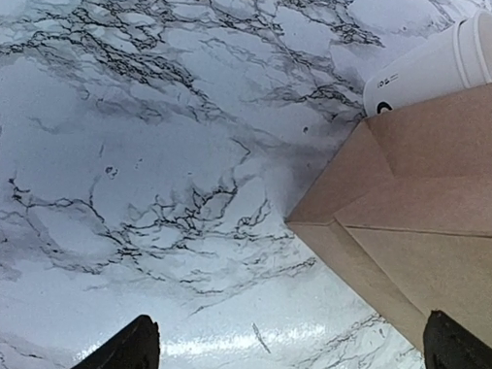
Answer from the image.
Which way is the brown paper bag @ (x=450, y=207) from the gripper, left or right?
right

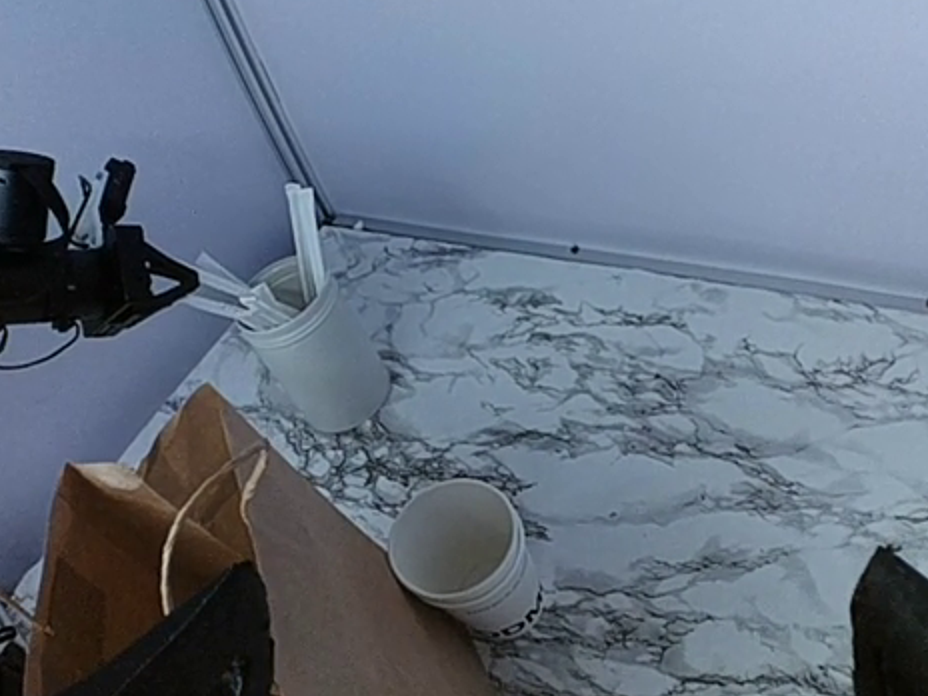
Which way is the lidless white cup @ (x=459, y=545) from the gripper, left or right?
left

